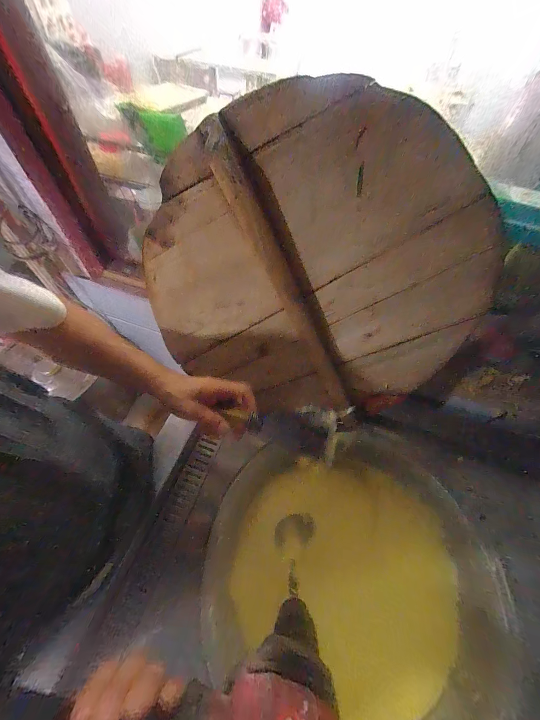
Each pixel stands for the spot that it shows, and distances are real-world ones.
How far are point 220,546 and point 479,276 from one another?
2.114 ft

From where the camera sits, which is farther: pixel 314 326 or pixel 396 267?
pixel 314 326

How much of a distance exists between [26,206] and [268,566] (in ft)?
2.836

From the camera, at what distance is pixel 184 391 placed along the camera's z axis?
13.58 inches

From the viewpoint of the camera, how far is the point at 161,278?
0.446 m

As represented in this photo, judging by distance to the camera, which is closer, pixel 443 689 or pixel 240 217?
pixel 240 217

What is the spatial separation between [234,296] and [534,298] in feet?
1.607

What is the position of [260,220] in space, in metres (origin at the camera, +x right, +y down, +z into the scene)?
(-0.011, -0.175, 0.331)

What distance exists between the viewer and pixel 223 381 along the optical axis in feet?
1.171

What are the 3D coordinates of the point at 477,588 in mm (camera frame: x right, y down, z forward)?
(390, 429, 500)

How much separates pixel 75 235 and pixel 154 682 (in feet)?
2.366

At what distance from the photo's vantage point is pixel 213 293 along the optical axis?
45.2cm

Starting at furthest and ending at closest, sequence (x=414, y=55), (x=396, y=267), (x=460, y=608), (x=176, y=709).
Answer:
(x=460, y=608), (x=396, y=267), (x=414, y=55), (x=176, y=709)

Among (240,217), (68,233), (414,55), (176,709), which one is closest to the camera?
(176,709)

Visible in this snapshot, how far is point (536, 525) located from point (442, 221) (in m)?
0.615

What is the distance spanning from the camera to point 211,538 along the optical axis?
0.515 metres

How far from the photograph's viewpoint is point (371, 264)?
0.378m

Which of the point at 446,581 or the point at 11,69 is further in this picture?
the point at 446,581

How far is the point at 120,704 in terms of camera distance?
178 millimetres

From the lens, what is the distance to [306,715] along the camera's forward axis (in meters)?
0.185

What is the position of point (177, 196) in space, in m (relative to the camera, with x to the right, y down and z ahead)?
(-0.122, -0.216, 0.350)

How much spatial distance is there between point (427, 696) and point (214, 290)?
75.5 centimetres

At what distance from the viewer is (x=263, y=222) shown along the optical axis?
333 mm
